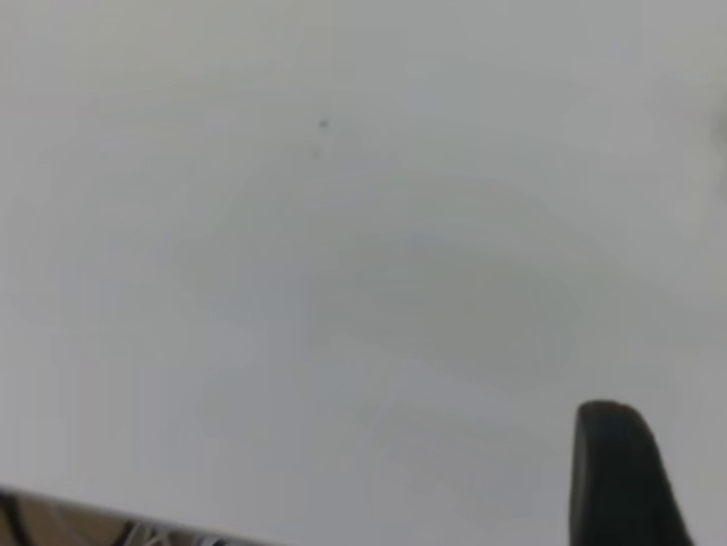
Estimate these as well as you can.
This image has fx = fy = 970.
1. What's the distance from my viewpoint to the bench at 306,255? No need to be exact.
54cm, roughly.
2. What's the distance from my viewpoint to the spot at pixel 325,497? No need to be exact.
48cm, roughly.
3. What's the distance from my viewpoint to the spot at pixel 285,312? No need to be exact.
52cm, roughly.
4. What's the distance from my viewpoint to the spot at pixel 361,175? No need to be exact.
57cm, roughly.
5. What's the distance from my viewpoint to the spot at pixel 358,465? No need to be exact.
49cm, roughly.
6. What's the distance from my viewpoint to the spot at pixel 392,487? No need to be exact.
48cm, roughly.
